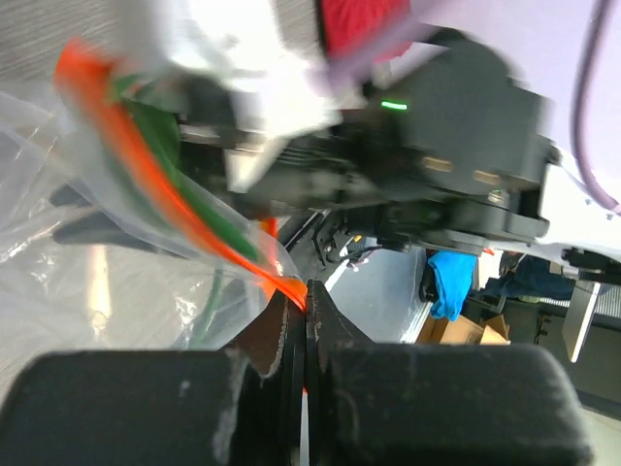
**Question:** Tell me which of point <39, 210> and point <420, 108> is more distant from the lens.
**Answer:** point <39, 210>

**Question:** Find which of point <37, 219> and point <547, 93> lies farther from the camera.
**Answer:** point <547, 93>

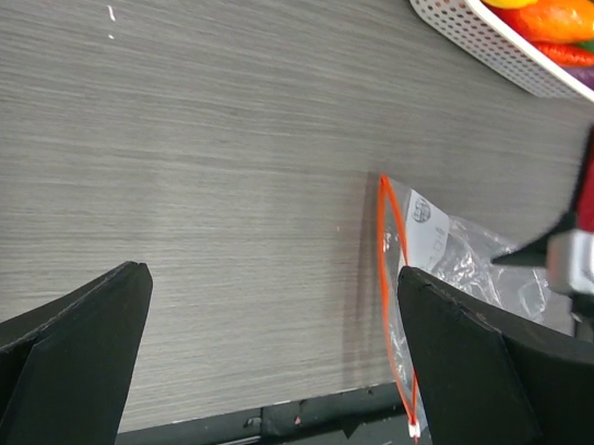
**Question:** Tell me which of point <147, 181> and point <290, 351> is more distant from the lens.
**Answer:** point <290, 351>

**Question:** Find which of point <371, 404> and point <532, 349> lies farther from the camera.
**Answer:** point <371, 404>

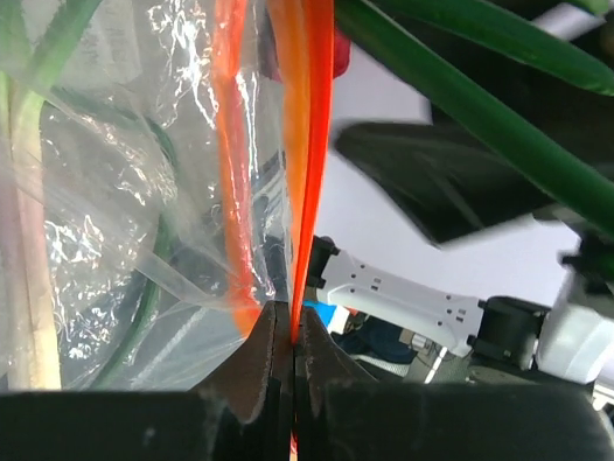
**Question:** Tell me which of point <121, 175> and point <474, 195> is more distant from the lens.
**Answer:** point <121, 175>

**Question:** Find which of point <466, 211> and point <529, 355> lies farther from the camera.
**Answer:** point <529, 355>

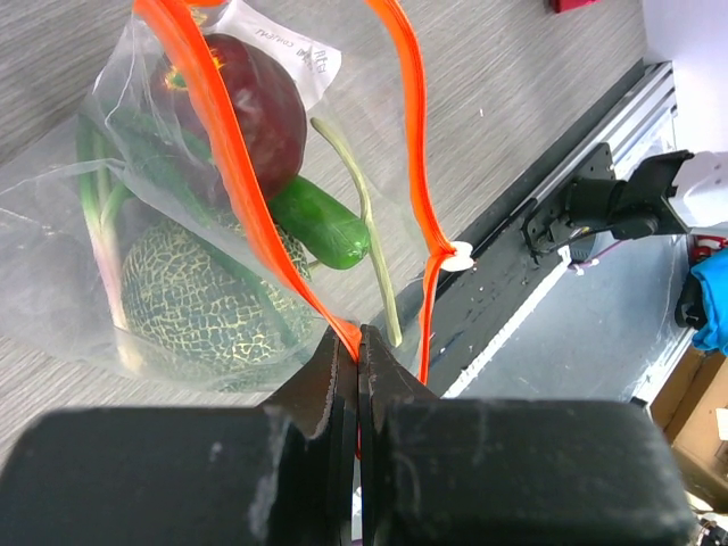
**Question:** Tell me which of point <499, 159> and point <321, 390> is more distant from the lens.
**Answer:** point <499, 159>

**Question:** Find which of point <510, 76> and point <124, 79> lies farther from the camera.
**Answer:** point <510, 76>

